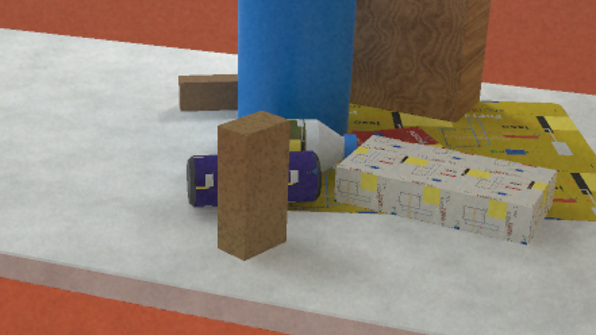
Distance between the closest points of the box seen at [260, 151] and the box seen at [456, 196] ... 10.4 centimeters
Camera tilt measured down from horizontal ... 23°
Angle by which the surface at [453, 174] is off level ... 0°
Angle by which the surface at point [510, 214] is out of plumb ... 0°
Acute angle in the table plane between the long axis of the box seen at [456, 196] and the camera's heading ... 66°
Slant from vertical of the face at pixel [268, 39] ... 0°
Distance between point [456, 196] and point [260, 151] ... 21.5 centimeters
